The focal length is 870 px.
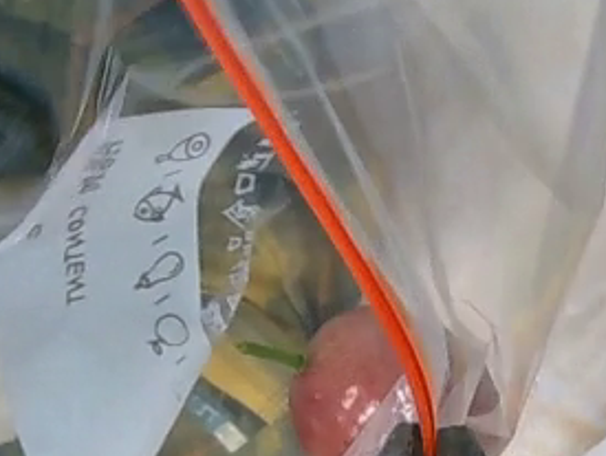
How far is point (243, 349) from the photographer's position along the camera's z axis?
0.385 meters

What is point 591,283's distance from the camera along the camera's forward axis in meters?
0.346

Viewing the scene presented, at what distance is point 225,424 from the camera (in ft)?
1.322

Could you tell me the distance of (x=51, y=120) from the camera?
0.163 metres

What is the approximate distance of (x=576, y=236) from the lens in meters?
0.352

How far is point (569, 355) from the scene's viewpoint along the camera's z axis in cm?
34.2
